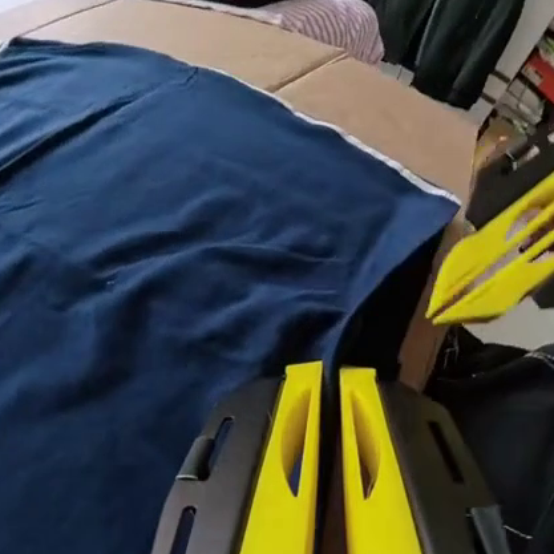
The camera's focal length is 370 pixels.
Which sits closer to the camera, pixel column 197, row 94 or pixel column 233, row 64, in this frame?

Pixel column 197, row 94 is in front.

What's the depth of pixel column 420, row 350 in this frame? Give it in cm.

It's 26.4 centimeters away.

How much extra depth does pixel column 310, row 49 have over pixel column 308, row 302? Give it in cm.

My estimate is 34.3 centimeters.

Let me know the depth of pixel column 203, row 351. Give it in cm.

Looks like 22.0 centimeters.

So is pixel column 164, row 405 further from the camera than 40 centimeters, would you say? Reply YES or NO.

NO.

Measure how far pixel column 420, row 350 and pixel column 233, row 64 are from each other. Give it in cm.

roughly 45.7 centimeters

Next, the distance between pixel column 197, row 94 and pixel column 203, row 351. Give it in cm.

About 31.5 centimeters.

